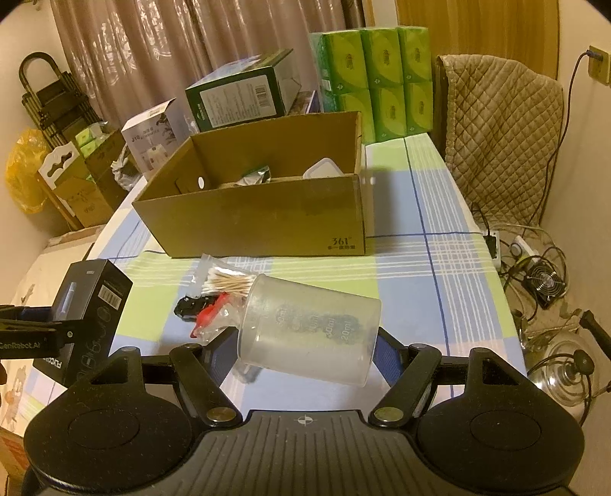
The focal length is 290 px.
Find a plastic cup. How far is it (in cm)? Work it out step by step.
Position in the image: (300, 329)
Endpoints: (244, 317), (374, 345)
Apparent size = sqrt((374 - 244)**2 + (345 - 317)**2) = 133 px
True size ~ 6.2 cm
Depth = focal length * true size / apparent size = 290 * 6.2 / 133 = 13.5 cm
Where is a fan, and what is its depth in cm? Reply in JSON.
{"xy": [542, 281], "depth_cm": 57.5}
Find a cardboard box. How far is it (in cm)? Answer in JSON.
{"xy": [289, 216], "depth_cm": 34.7}
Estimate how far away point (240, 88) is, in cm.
48.7
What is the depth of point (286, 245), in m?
0.393
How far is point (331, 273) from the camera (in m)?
0.379
